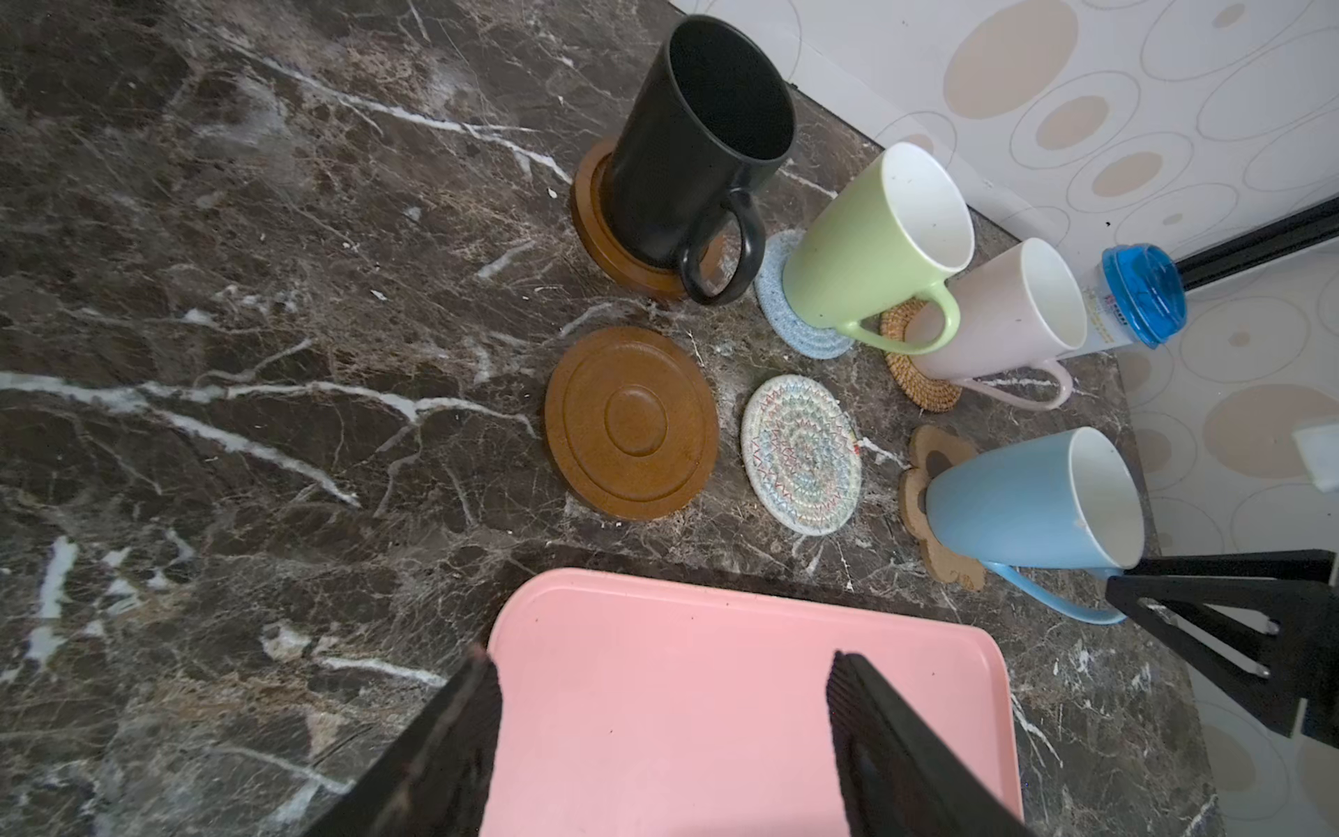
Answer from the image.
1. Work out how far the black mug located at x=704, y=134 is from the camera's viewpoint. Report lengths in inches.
8.7 inches.
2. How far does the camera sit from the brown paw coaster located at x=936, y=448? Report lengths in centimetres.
40.0 centimetres.
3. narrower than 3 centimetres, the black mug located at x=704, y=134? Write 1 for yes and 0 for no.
0
